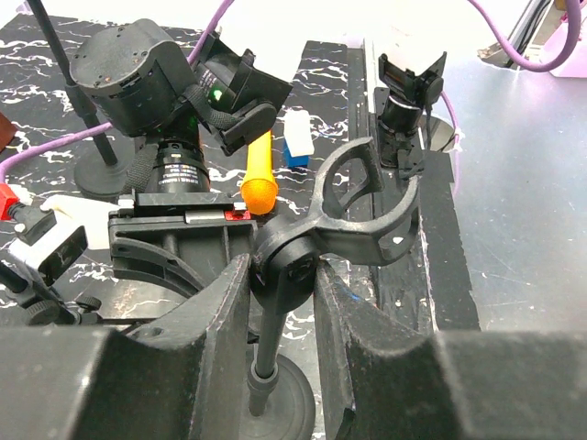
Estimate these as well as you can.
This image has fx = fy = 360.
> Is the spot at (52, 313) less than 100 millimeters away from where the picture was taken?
no
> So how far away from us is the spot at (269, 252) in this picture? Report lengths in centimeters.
12.5 centimeters
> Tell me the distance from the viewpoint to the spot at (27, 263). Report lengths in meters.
0.223 meters
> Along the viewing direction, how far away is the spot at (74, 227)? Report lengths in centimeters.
24.2 centimeters
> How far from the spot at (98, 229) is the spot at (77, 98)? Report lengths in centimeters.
24.1 centimeters
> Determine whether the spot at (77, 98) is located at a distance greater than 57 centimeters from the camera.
no
